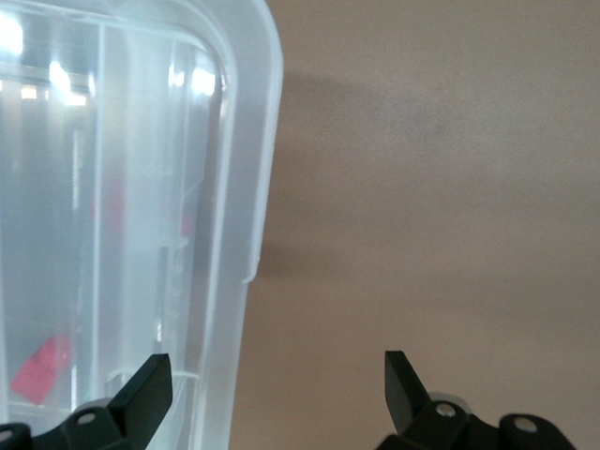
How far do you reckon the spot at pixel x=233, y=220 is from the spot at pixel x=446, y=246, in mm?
202 mm
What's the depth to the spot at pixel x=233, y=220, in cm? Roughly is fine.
22 cm
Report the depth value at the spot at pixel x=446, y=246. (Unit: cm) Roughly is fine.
32 cm
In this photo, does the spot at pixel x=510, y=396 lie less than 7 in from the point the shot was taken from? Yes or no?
No
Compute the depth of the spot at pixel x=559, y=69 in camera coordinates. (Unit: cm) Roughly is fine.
29 cm
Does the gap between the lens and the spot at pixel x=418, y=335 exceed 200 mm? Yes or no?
Yes
